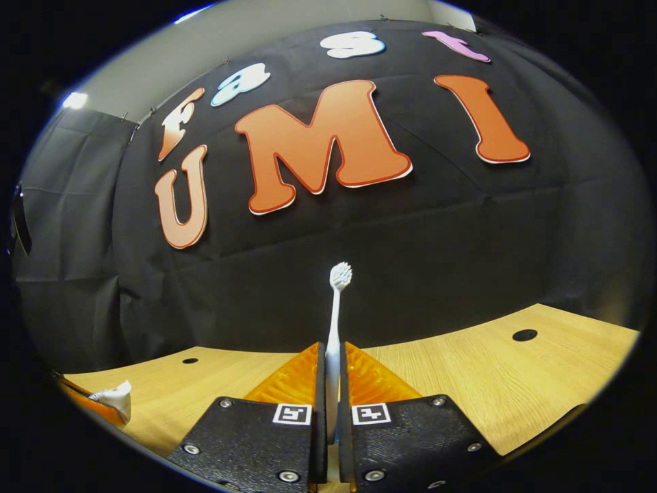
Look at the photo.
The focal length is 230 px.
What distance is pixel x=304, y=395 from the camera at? 0.082 m
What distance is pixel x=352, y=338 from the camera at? 0.525 m
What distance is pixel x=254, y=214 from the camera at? 0.568 m
